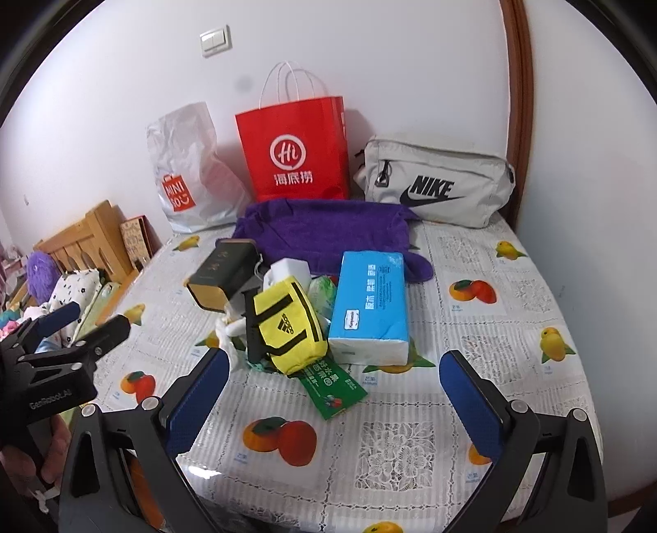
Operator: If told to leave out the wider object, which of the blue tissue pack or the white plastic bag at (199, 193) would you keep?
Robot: The blue tissue pack
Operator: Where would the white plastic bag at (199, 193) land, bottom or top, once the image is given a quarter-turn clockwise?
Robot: Top
